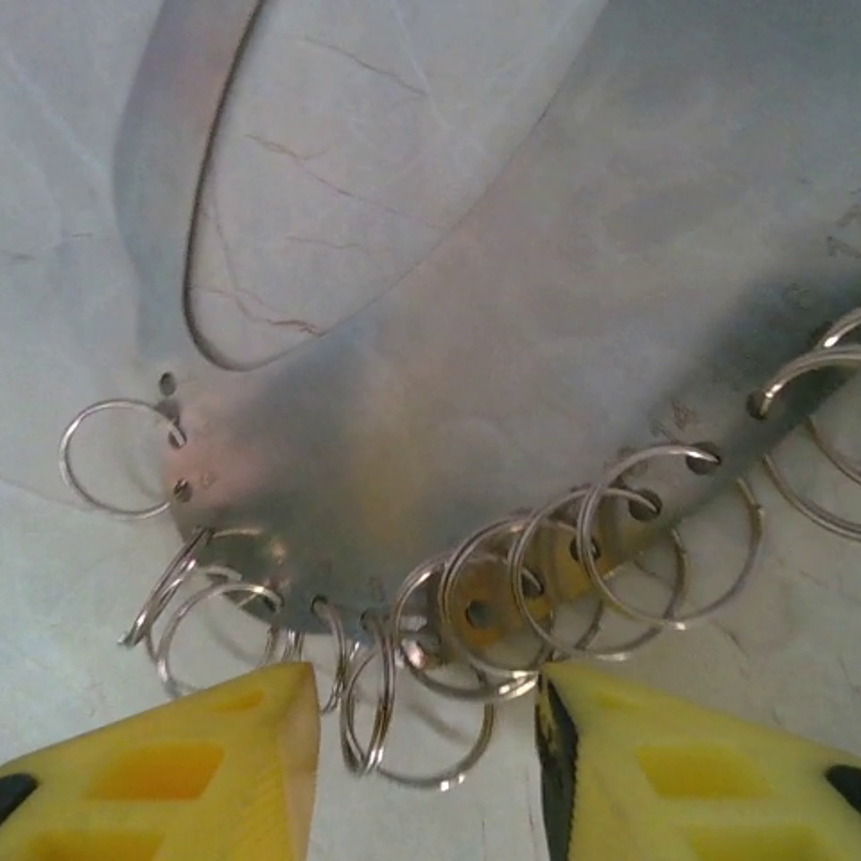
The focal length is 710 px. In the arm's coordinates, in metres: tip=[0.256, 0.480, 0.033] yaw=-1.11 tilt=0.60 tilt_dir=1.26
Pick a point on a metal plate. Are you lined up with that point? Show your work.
Metal plate: at (704, 198)
Where the gripper would land if lowered straight down: (468, 661)
Gap right in the image ≈ 0.032 m
Gap up in the image ≈ 0.063 m
Image right, in the arm's axes = (cos(yaw), sin(yaw)) = (cos(-1.11), sin(-1.11)) = (0.445, -0.896)
Image up, in the arm's axes = (-sin(yaw), cos(yaw)) = (0.896, 0.445)
Move = gap right × image right + gap up × image up = 0.032 × (0.445, -0.896) + 0.063 × (0.896, 0.445) = (0.071, -0.001) m
New position = tip + move = (0.256, 0.480) + (0.071, -0.001) = (0.327, 0.479) m
Distance to move = √(0.071² + (-0.001)²) = 0.071 m
Lined up (within 0.02 m)? 0.071 ≥ 0.02, so no
